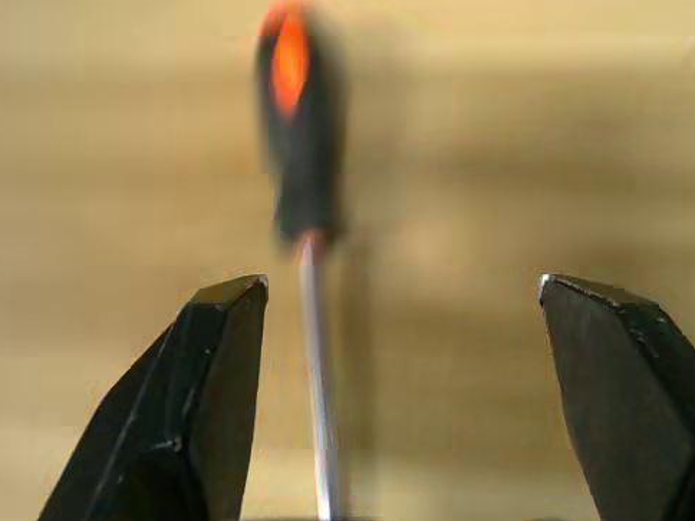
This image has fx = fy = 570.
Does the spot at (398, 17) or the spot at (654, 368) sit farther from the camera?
The spot at (398, 17).
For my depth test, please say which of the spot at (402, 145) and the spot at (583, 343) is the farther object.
The spot at (402, 145) is the farther one.
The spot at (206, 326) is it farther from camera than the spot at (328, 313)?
no
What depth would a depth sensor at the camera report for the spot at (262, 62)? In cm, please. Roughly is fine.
That's 18 cm.
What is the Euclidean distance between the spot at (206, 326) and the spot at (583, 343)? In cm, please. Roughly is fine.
Roughly 6 cm.
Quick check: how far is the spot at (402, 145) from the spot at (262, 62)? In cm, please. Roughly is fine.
They're about 5 cm apart.
